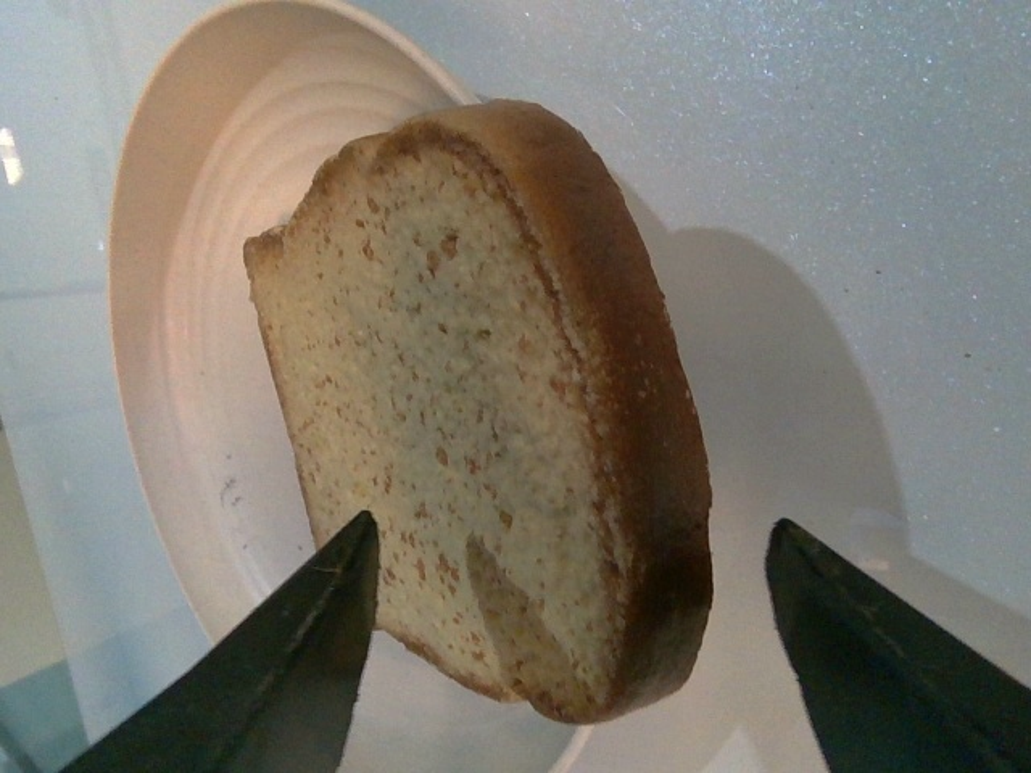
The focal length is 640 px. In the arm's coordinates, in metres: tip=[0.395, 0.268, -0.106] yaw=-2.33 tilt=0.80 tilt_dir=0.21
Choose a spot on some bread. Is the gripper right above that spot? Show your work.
Bread: pixel (467, 330)
Where the gripper would land: (565, 537)
Offset right in the picture ≈ -0.012 m
Offset up in the picture ≈ 0.031 m
Picture right, in the arm's axes = (cos(yaw), sin(yaw)) = (cos(-2.33), sin(-2.33)) = (-0.688, -0.725)
Picture up, in the arm's axes = (-sin(yaw), cos(yaw)) = (0.725, -0.688)
Move = offset right × picture right + offset up × picture up = -0.012 × (-0.688, -0.725) + 0.031 × (0.725, -0.688) = (0.031, -0.013) m
New position = tip + move = (0.395, 0.268) + (0.031, -0.013) = (0.426, 0.255) m
Length of the move = √(0.031² + (-0.013)²) = 0.034 m
Lined up (within 0.02 m)? 0.034 ≥ 0.02, so no
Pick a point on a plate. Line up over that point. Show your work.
Plate: pixel (266, 87)
Where the gripper would land: (565, 537)
Offset right in the picture ≈ -0.113 m
Offset up in the picture ≈ 0.096 m
Picture right, in the arm's axes = (cos(yaw), sin(yaw)) = (cos(-2.33), sin(-2.33)) = (-0.688, -0.725)
Picture up, in the arm's axes = (-sin(yaw), cos(yaw)) = (0.725, -0.688)
Move = offset right × picture right + offset up × picture up = -0.113 × (-0.688, -0.725) + 0.096 × (0.725, -0.688) = (0.147, 0.016) m
New position = tip + move = (0.395, 0.268) + (0.147, 0.016) = (0.542, 0.284) m
Length of the move = √(0.147² + 0.016²) = 0.148 m
Lined up before moving (within 0.02 m)? 0.148 ≥ 0.02, so no
